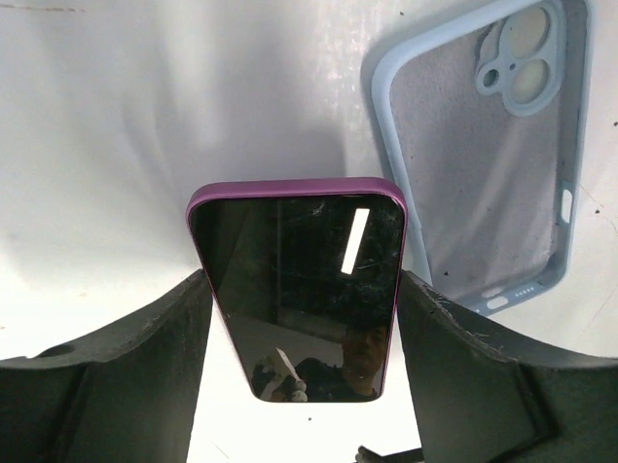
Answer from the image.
Are the camera and the spot at (494,409) separated by more than 4.2cm?
yep
how much deeper in the frame is the spot at (559,118) than the spot at (229,203)
In cm, please. Tell me briefly.
About 4.0cm.
Need depth of the spot at (236,168) from the camera. In cm, please. Tell me briefly.
13.8cm.
How far is the spot at (497,422) located from the spot at (494,409)? In cm, please. Answer in a sentence.
It comes to 0.2cm.
distance from camera to the spot at (497,422)? In cm, please. Answer in a sentence.
I'd say 7.1cm.
